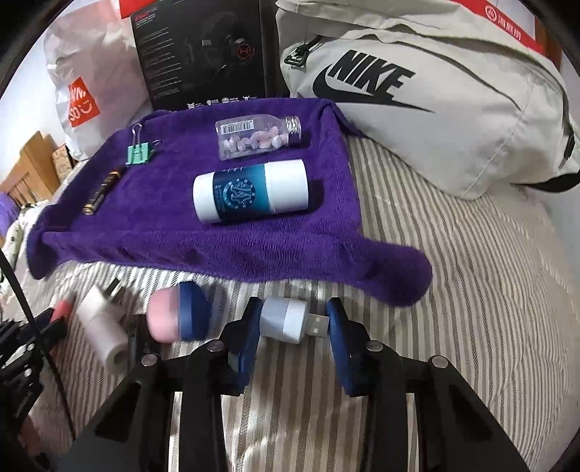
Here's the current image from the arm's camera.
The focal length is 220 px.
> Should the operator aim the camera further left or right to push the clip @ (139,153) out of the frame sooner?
right
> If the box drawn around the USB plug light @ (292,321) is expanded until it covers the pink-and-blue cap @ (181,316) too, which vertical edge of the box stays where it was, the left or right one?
right
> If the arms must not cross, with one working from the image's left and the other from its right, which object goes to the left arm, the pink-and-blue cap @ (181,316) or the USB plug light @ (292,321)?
the pink-and-blue cap
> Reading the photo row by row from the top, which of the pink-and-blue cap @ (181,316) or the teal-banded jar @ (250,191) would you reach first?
the teal-banded jar
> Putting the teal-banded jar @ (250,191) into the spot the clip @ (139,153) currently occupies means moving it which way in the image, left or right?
left
